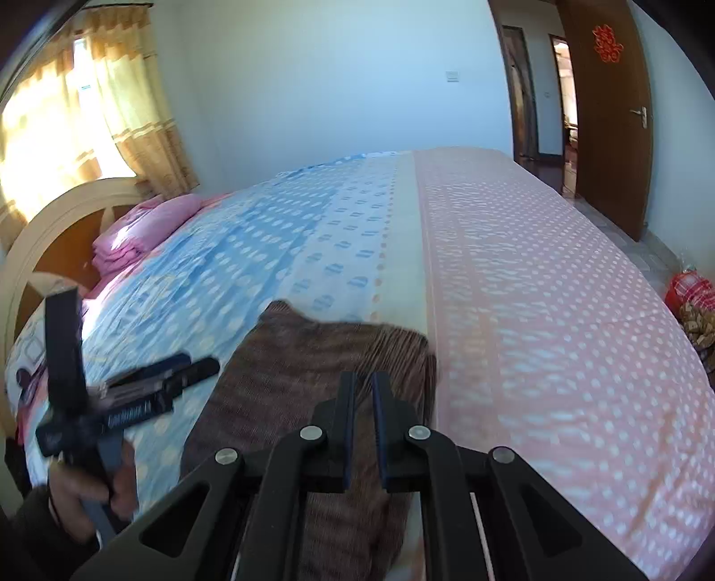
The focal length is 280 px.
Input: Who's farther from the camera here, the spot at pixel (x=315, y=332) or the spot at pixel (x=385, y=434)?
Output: the spot at pixel (x=315, y=332)
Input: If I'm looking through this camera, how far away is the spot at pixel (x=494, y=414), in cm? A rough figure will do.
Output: 20 cm
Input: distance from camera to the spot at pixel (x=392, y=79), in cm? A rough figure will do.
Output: 147 cm
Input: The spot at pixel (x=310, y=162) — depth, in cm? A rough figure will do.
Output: 199 cm
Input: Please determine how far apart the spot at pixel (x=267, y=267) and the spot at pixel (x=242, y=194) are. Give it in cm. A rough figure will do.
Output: 93 cm
